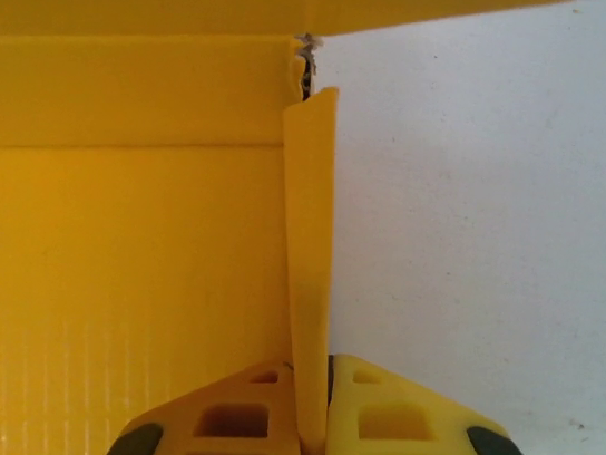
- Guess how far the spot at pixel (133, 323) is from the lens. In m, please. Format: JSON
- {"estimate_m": 0.104}
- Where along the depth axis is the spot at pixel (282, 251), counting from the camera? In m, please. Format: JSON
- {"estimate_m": 0.103}
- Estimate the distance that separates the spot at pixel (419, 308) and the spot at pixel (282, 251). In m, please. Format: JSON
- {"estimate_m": 0.036}
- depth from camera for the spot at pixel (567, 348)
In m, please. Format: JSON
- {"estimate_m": 0.105}
